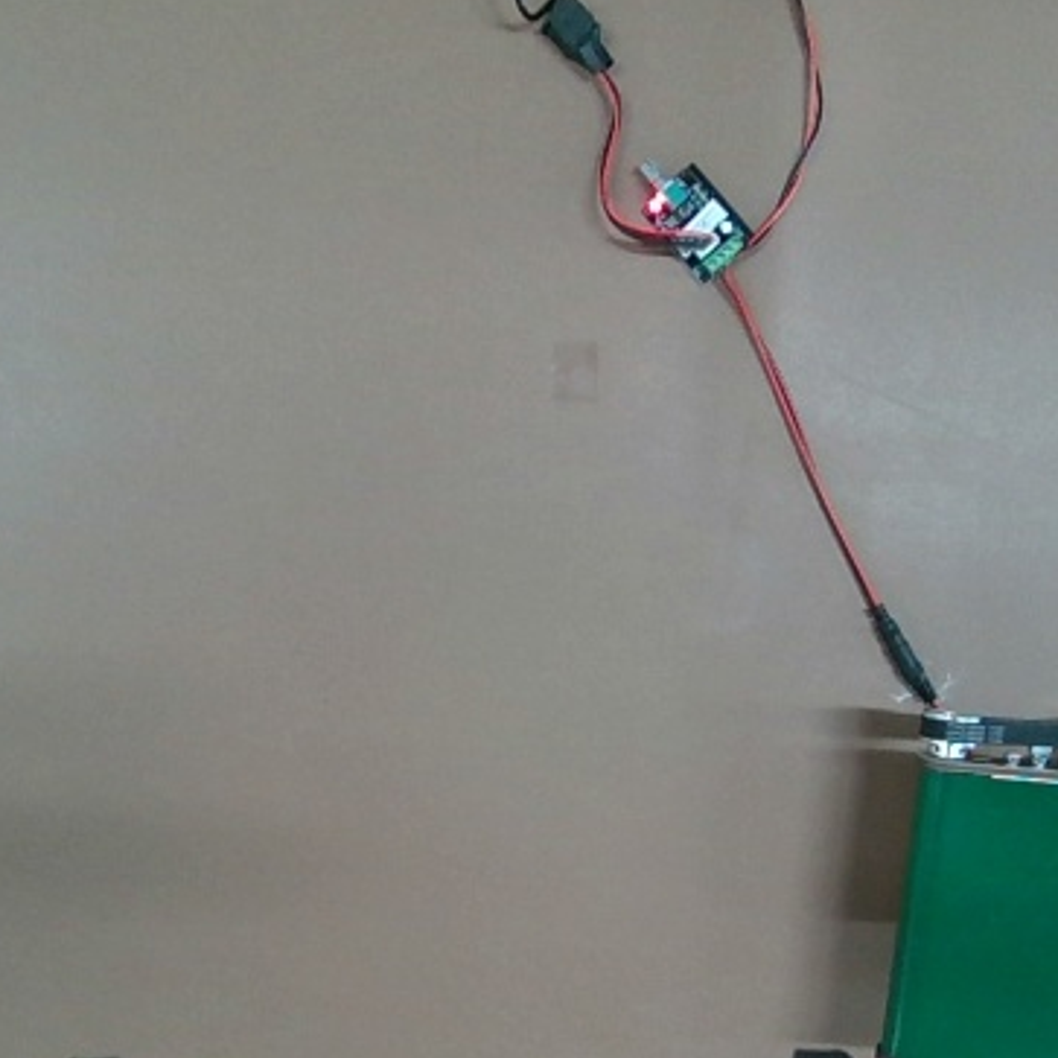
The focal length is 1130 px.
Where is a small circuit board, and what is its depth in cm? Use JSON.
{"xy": [686, 205], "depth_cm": 56.7}
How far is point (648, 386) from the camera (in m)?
0.583
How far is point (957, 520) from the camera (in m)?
0.601
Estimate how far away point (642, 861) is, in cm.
61.1
